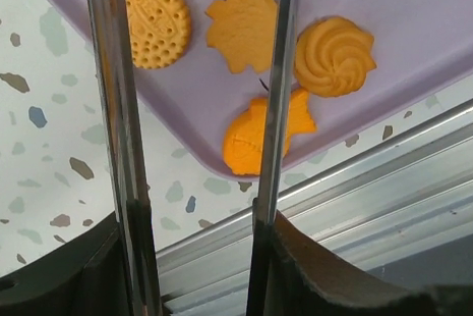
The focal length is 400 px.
Input: Please report the distance between the fingertips and the leaf. No need to be exact.
Output: 9 cm
